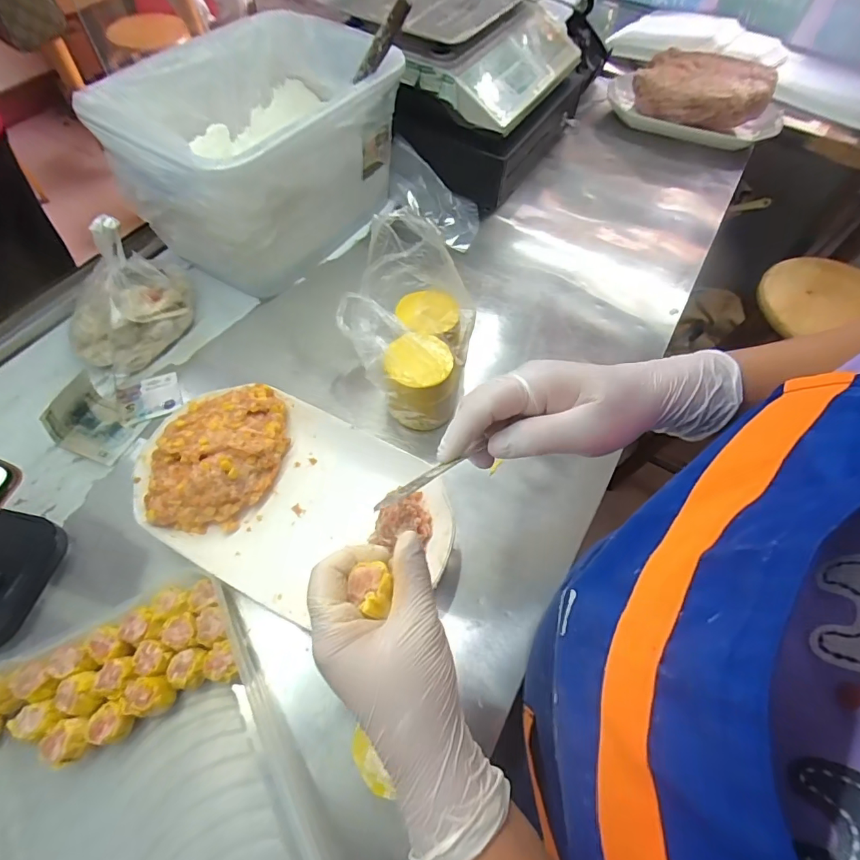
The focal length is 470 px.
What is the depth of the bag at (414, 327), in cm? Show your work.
Edge pixels: (410, 195), (432, 430)
Actual span: about 26.4 cm
Span in the image = sqrt((432 - 410)^2 + (430 - 195)^2) = 236 px
Distance from the camera = focal length * actual span / span in the image = 470 * 26.4 / 236 = 52.6 cm
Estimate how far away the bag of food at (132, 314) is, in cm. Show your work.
Edge pixels: (111, 216), (111, 392)
Actual span: about 20.6 cm
Span in the image = 392 - 216 = 176 px
Distance from the camera = focal length * actual span / span in the image = 470 * 20.6 / 176 = 55.0 cm
